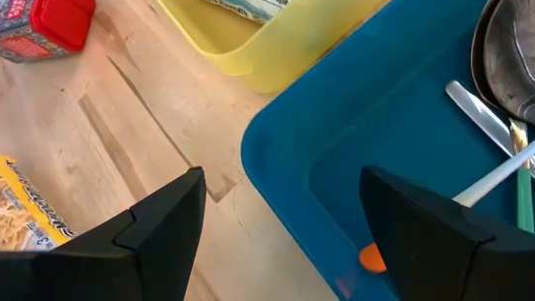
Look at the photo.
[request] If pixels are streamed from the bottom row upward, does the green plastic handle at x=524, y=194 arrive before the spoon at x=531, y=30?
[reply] yes
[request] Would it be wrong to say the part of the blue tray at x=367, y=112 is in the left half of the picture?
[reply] yes
